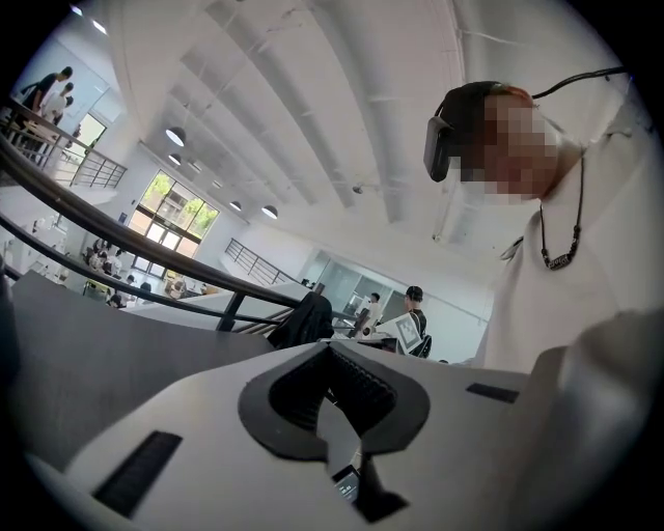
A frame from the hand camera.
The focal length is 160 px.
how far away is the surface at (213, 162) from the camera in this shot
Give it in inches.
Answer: Approx. 141.5 inches.
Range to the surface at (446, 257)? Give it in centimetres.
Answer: Approx. 274.3 centimetres.
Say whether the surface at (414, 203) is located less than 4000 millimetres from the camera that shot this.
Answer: Yep.
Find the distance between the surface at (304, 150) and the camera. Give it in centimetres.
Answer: Approx. 275.6 centimetres.
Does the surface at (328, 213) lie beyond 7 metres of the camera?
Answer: Nope.
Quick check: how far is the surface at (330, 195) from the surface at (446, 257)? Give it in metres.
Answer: Approx. 3.031 metres.
